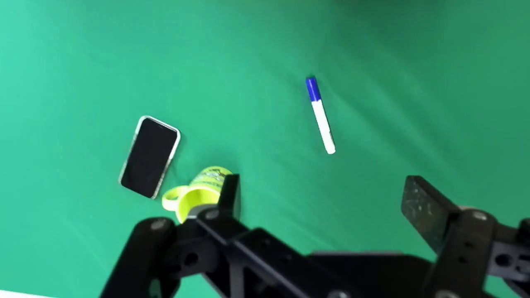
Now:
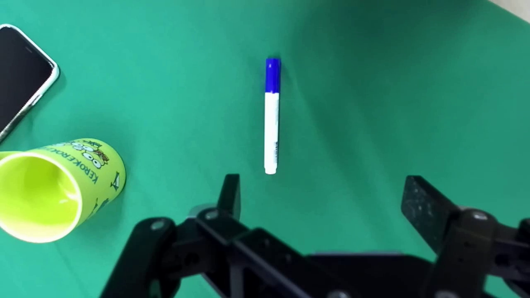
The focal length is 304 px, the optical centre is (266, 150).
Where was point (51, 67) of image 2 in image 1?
[175, 132]
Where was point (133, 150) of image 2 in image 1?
[238, 165]
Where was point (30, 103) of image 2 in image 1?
[171, 158]
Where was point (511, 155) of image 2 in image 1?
[513, 81]
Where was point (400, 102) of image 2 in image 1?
[410, 74]
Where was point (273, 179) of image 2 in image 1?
[335, 156]
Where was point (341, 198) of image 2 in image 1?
[387, 154]
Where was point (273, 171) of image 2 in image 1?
[333, 151]
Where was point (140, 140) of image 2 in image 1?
[241, 158]
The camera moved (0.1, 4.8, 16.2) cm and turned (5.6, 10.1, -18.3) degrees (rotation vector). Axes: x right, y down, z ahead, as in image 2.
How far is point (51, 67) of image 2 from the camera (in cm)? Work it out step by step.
In image 1: (175, 132)
Lens distortion: small
Corrected for the turn = (175, 132) rotated by (-5.6, -10.1, 18.3) degrees = (121, 123)
Disparity in x = 121 - 51 = 70 px
Pixels from centre = 121 - 266 = -145 px
Depth = (focal length · move right - pixels from centre · move ahead) / disparity = (304 · 0.1 - (-145) · 16.2) / 70 = (30.4 - (-2349)) / 70 = 2379.4 / 70 = 34.0 cm
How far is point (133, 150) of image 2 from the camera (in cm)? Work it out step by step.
In image 1: (238, 165)
Lens distortion: small
Corrected for the turn = (238, 165) rotated by (-5.6, -10.1, 18.3) degrees = (175, 177)
Disparity in x = 175 - 133 = 42 px
Pixels from centre = 175 - 266 = -91 px
Depth = (focal length · move right - pixels from centre · move ahead) / disparity = (304 · 0.1 - (-91) · 16.2) / 42 = (30.4 - (-1474.2)) / 42 = 1504.6 / 42 = 35.8 cm
